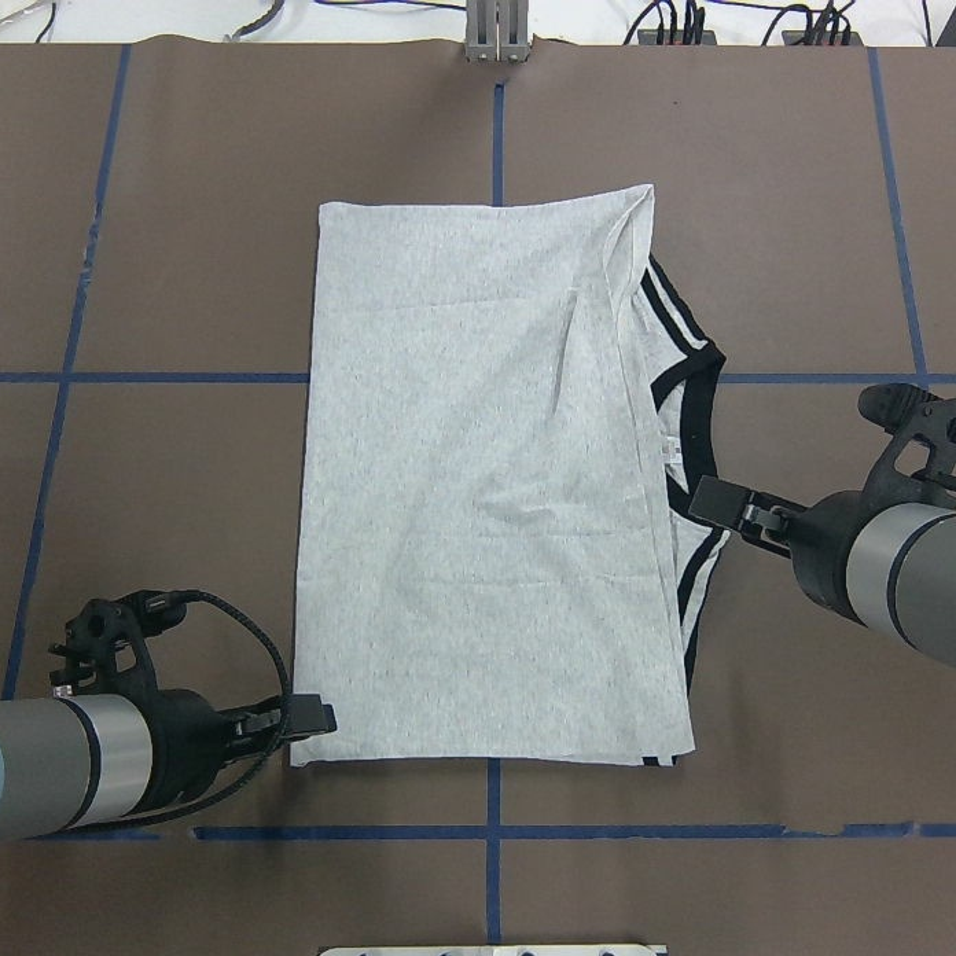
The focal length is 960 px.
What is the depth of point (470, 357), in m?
0.90
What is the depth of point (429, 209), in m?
0.94
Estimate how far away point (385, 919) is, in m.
0.73
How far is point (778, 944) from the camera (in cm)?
73.1
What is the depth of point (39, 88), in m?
1.02
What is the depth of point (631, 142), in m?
0.99
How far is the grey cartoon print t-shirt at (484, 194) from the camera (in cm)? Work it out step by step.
Edges: (319, 205), (650, 184)
Physical size ~ 32.3 cm
Size in pixels = sqrt((650 - 319)**2 + (205 - 184)**2) = 332 px
Depth = focal length * physical size / size in pixels = 960 * 32.3 / 332 = 93.4 cm
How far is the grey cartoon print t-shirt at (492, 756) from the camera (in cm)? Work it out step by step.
Edges: (291, 764), (694, 749)
Physical size ~ 32.1 cm
Size in pixels = sqrt((694 - 291)**2 + (764 - 749)**2) = 403 px
Depth = focal length * physical size / size in pixels = 960 * 32.1 / 403 = 76.5 cm
